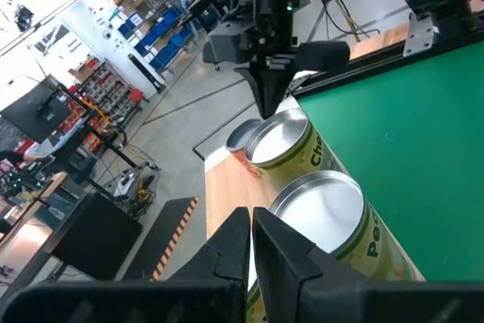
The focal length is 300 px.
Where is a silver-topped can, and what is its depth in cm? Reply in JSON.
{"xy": [322, 206], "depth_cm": 18.6}
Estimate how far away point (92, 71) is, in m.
5.399
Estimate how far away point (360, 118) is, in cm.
58.9
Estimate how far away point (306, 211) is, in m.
0.192
